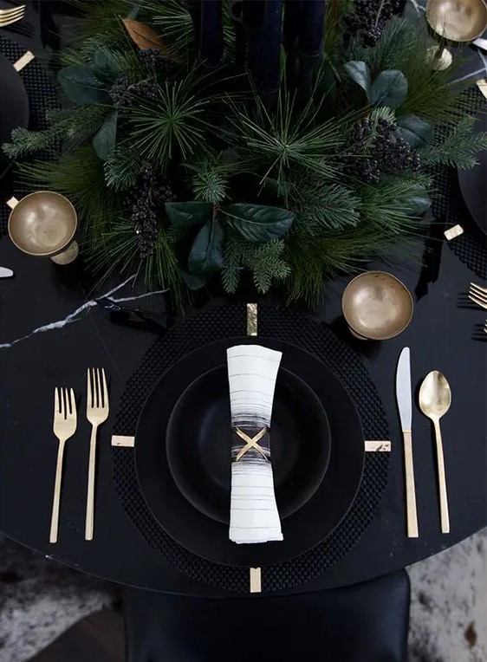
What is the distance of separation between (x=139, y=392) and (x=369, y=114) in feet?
1.13

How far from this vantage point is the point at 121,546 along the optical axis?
22.4 inches

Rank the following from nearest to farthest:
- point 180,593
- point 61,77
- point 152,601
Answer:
point 61,77 < point 180,593 < point 152,601

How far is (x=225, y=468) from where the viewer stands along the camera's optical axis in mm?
575

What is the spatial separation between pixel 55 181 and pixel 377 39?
12.7 inches

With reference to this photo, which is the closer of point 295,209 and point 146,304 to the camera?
point 295,209

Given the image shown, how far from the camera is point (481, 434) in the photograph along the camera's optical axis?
60cm

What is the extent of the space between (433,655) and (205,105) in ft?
3.14

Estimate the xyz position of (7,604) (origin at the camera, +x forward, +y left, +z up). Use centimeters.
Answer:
(96, 40, -46)

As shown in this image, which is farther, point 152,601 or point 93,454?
point 152,601

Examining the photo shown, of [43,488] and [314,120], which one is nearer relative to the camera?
[314,120]

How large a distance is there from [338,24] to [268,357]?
303 millimetres

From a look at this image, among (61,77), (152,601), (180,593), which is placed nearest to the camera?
(61,77)

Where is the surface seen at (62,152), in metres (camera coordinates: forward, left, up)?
(0.59, 0.19, 0.19)

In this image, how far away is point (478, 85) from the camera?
2.09ft

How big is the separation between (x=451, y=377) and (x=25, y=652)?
0.84 meters

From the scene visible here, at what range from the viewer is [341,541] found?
22.3 inches

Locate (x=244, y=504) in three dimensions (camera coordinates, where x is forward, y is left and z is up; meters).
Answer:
(0.49, 0.00, -0.15)

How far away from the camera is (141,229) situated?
0.47 meters

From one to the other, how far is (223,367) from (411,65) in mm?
330

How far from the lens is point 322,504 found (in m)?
0.55

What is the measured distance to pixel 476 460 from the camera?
0.59 metres

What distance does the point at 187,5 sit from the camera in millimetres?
399
